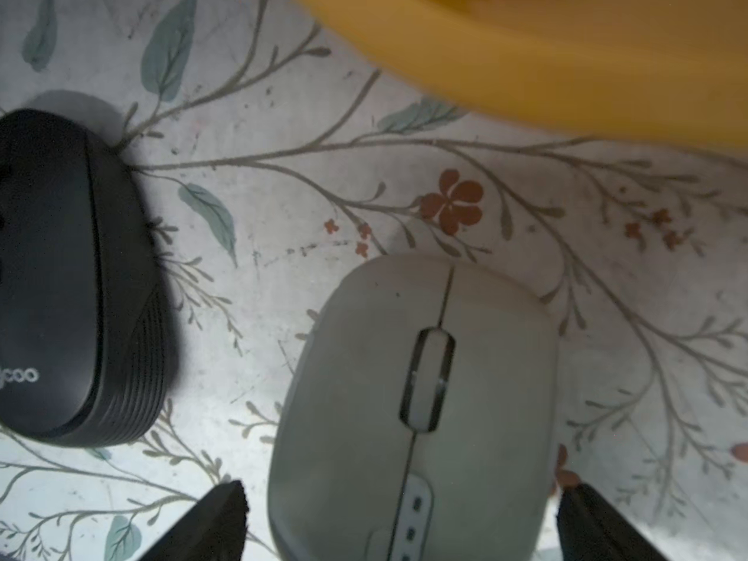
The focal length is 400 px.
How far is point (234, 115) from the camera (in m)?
0.112
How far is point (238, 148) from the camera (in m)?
0.113
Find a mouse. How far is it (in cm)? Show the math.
Pixel: (413, 458)
Opposite edges: (279, 423), (551, 472)
Apparent span = sqrt((551 - 279)^2 + (472 - 423)^2) = 276 px
Physical span ≈ 6.0 cm
Distance from the camera = focal length * physical span / apparent span = 400 * 6.0 / 276 = 8.7 cm
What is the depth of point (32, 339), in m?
0.108
